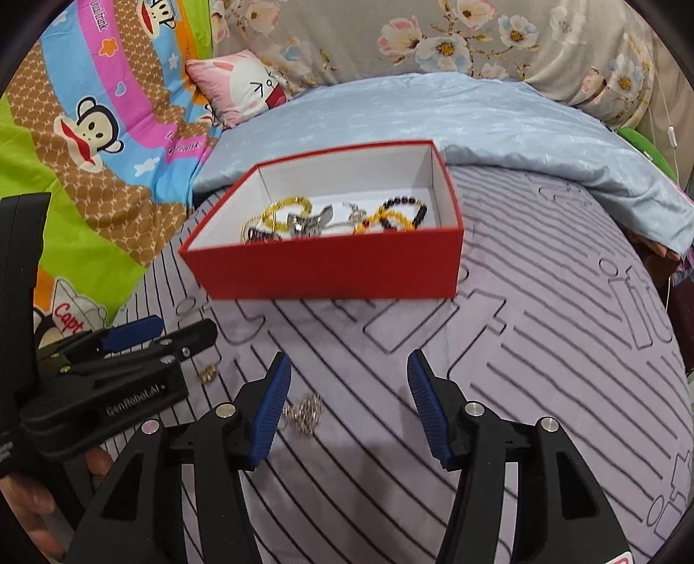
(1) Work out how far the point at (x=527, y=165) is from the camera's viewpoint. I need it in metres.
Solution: 0.299 m or so.
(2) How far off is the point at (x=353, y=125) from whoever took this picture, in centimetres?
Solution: Close to 44.8 cm.
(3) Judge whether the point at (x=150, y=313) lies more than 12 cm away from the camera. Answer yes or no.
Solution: Yes
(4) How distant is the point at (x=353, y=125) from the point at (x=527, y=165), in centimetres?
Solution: About 32.4 cm.
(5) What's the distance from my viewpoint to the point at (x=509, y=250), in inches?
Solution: 8.5 in.
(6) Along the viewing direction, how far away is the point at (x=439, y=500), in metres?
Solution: Estimated at 0.111 m.
